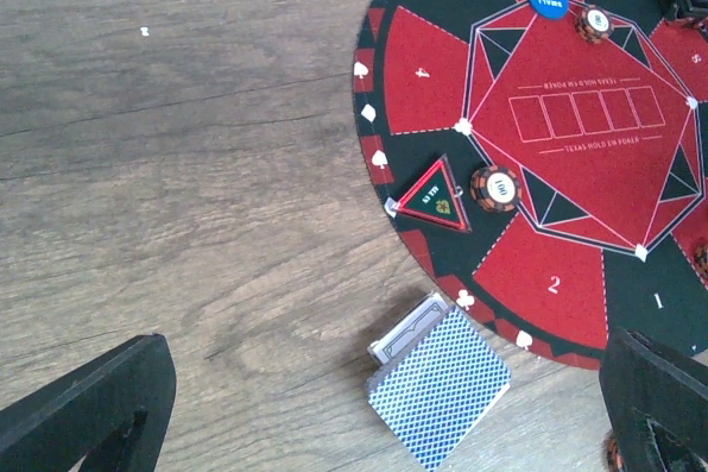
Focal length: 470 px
- I want to know how far the triangular marker at <432, 196> is from the camera. Round it.
- 0.39 m
- What's the forward offset of the dark chip at <494, 189> from the fingertips along the tool axis? Round it.
- 0.29 m
- Is the dark chip at <494, 189> rightward of where the gripper currently is?
- Yes
- To get my fingers lined up with the triangular marker at <432, 196>, which way and how far do I move sideways? Round it.
- Right by 0.04 m
